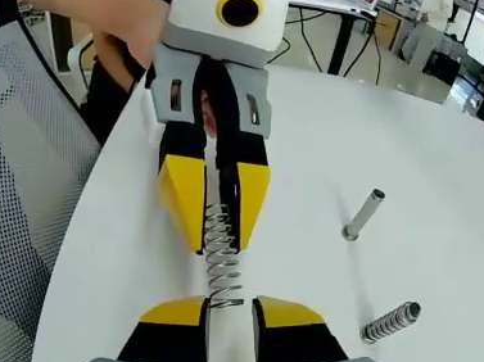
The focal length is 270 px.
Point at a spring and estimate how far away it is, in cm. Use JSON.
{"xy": [220, 257], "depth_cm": 13.2}
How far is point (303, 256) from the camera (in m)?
0.220
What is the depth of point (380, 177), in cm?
30.9
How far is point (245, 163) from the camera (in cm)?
15.7
